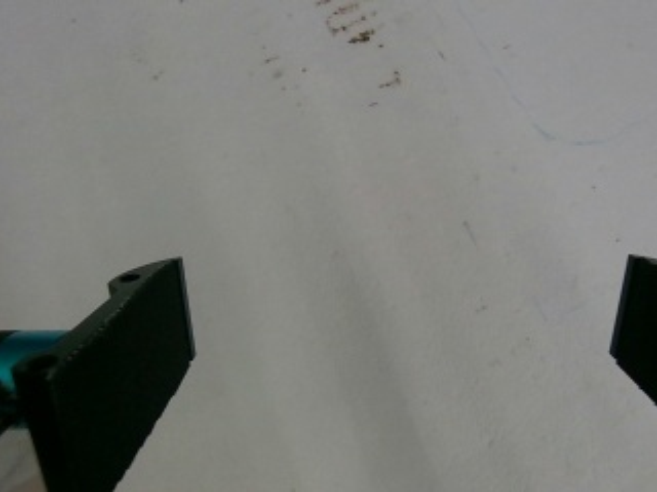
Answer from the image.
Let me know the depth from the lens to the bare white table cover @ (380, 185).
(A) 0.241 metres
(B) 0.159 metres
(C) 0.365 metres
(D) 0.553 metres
A
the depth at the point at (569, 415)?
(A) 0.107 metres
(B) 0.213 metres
B
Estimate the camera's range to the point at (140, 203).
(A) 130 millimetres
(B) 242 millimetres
B
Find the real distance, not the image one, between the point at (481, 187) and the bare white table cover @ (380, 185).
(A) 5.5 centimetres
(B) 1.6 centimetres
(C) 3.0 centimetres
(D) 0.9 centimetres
A
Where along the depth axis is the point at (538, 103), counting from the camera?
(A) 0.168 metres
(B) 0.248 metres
B
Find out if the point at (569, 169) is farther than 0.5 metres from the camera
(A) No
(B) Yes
A
